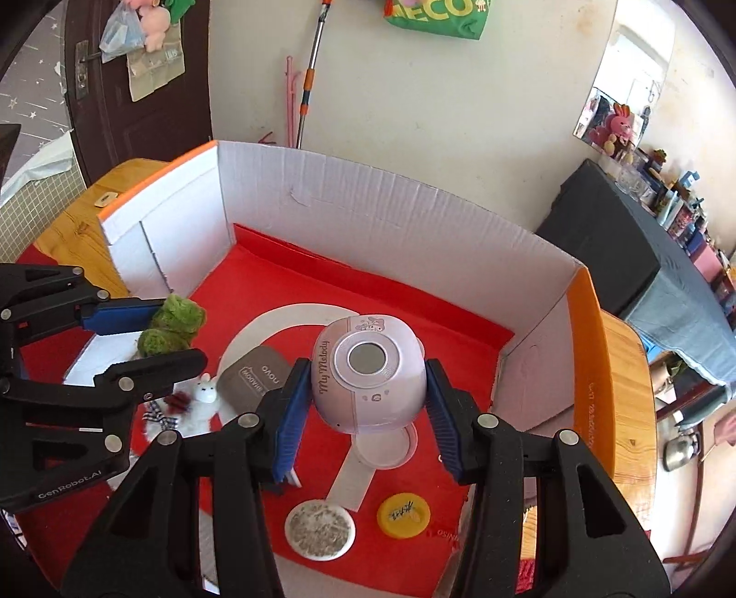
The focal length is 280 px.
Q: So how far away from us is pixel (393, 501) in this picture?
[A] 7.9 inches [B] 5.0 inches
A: B
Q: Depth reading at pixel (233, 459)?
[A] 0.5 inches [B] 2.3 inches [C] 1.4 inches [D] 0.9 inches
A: B
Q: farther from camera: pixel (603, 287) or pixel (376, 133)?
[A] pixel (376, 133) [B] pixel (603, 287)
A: A
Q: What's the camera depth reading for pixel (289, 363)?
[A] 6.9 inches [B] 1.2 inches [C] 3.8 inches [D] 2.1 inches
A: A
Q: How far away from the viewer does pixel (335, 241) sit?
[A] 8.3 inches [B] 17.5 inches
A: A
